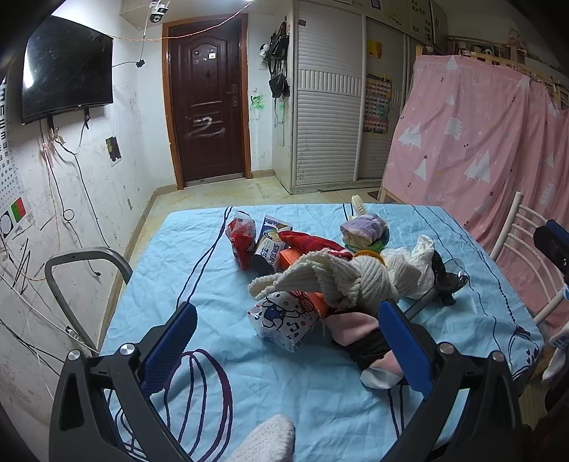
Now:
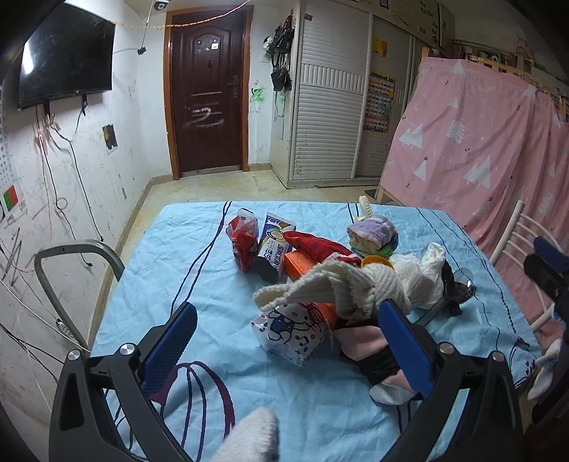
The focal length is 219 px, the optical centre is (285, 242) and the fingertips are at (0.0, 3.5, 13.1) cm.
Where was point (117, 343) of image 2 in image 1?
[124, 338]
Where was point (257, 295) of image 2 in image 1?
[251, 286]
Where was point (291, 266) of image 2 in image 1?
[285, 263]
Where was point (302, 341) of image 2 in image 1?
[292, 327]
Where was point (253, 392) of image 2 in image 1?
[249, 377]
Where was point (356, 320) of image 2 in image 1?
[343, 308]
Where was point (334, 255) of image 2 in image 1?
[324, 250]
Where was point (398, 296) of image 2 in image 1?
[383, 285]
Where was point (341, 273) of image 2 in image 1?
[324, 263]
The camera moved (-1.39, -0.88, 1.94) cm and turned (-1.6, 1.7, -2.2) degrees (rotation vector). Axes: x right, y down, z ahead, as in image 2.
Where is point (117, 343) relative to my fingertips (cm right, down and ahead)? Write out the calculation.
Same point in image 1: (124, 338)
Lens distortion: too large to triangulate
Estimated depth ~ 14.6 cm
Right of the camera ~ -16.1 cm
Down from the camera ~ 9.7 cm
From the fingertips = (right, down, depth) - fingertips = (-16.1, 9.7, 14.6) - (0.0, 3.5, 13.1) = (-16.1, 6.2, 1.5) cm
Is that point where the fingertips would close? no
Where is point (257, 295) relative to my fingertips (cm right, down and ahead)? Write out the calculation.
Same point in image 1: (251, 286)
Lens distortion: small
Corrected for the turn = (251, 286) rotated by (1.6, -1.7, 2.2) degrees = (243, 278)
Parallax in y = 278 - 295 = -17 px
Pixels from centre = 278 - 242 = 36 px
Depth = (focal length * move down - pixels from centre * move ahead) / parallax = (219 * (-0.88) - 36 * 1.94) / (-17) = (-192.72 - 69.84) / (-17) = -262.56 / (-17) = 15.4 cm
Right of the camera ~ -2.1 cm
Down from the camera ~ 3.9 cm
From the fingertips = (right, down, depth) - fingertips = (-2.1, 3.9, 15.4) - (0.0, 3.5, 13.1) = (-2.1, 0.4, 2.3) cm
Is that point where the fingertips would close? no
